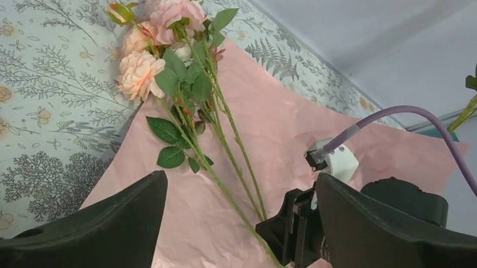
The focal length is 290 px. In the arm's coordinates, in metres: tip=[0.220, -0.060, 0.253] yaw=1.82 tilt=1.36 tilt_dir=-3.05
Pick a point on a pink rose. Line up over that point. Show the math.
Pink rose: pixel (175, 8)
Where the gripper would land: (117, 231)
Error right in the picture ≈ -0.002 m
Error up in the picture ≈ 0.263 m
Picture right, in the arm's axes = (cos(yaw), sin(yaw)) = (cos(1.82), sin(1.82)) = (-0.247, 0.969)
Picture up, in the arm's axes = (-sin(yaw), cos(yaw)) = (-0.969, -0.247)
Move = error right × picture right + error up × picture up = -0.002 × (-0.247, 0.969) + 0.263 × (-0.969, -0.247) = (-0.254, -0.067) m
Target = tip + move = (0.220, -0.060) + (-0.254, -0.067) = (-0.034, -0.127) m
Distance to move = √((-0.254)² + (-0.067)²) = 0.263 m
Already lined up (within 0.02 m)? 0.263 ≥ 0.02, so no
